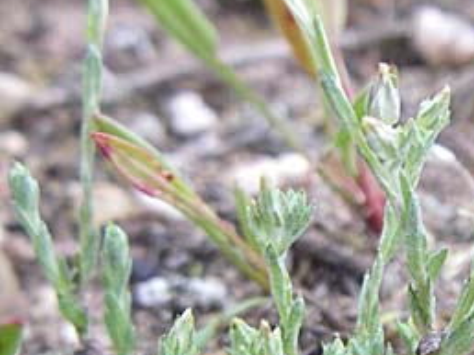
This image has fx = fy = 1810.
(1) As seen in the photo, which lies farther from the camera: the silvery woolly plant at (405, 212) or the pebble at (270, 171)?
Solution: pebble
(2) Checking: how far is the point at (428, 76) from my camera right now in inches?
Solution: 14.0
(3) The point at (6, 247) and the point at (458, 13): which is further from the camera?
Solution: point at (458, 13)
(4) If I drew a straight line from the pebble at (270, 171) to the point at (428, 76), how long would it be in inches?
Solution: 1.8
